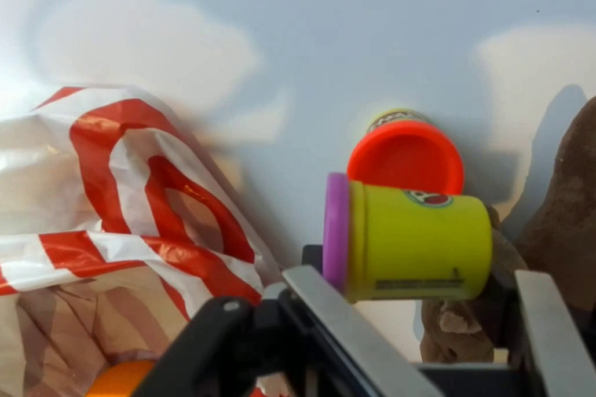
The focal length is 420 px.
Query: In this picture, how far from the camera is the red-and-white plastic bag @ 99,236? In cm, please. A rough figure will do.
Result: That's 22 cm.
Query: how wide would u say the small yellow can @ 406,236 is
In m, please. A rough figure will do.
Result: Around 0.04 m, I'd say.
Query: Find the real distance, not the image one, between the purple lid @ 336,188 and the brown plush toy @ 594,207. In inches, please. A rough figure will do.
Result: It comes to 5 in.
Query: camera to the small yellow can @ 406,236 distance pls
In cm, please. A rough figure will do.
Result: About 14 cm.
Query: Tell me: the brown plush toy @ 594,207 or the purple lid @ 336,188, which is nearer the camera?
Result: That's the purple lid.
